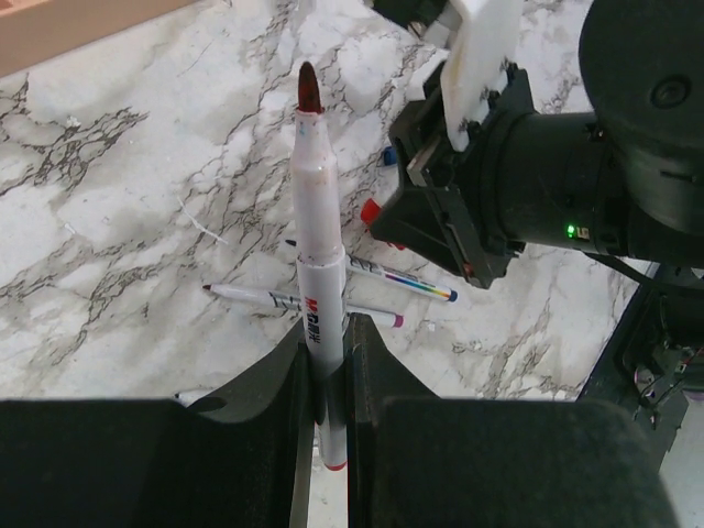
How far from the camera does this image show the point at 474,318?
33.8cm

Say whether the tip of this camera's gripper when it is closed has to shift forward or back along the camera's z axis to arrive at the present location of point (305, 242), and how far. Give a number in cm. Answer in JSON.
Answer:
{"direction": "back", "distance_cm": 6.8}

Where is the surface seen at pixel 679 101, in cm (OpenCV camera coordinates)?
(6.6, -3.4, 8.7)

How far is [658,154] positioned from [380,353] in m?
0.076

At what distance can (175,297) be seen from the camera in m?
0.241

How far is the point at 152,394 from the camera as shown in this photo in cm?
22.8

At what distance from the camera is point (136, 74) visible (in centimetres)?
25.0

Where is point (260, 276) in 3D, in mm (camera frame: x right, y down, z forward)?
(-59, 4, 265)

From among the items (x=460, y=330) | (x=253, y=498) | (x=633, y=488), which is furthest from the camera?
(x=460, y=330)

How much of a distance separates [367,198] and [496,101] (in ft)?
0.462

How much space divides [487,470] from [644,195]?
11.5 cm

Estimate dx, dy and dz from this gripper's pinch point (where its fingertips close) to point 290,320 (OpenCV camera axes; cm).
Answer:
(-3.3, 1.3, 12.0)

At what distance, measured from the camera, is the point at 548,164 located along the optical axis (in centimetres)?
16.7

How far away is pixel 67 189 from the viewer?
0.225m

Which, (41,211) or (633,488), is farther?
(41,211)

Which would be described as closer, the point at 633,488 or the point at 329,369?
the point at 633,488

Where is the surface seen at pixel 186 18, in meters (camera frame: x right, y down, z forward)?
(-0.107, -0.159, 0.270)

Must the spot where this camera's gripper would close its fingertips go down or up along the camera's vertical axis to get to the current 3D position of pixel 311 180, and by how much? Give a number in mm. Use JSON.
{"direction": "up", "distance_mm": 33}

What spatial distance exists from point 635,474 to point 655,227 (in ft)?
0.477

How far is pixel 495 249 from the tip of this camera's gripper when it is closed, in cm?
9.5

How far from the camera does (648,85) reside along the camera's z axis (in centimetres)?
9.0

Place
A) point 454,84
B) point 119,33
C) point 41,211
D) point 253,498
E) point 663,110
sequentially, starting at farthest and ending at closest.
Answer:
point 119,33 → point 41,211 → point 454,84 → point 663,110 → point 253,498

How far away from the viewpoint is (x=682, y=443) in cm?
43.4

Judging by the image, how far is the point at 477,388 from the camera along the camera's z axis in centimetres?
32.8

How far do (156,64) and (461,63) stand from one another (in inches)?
7.79

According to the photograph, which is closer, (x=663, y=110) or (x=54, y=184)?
(x=663, y=110)

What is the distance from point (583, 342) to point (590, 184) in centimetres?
28.5
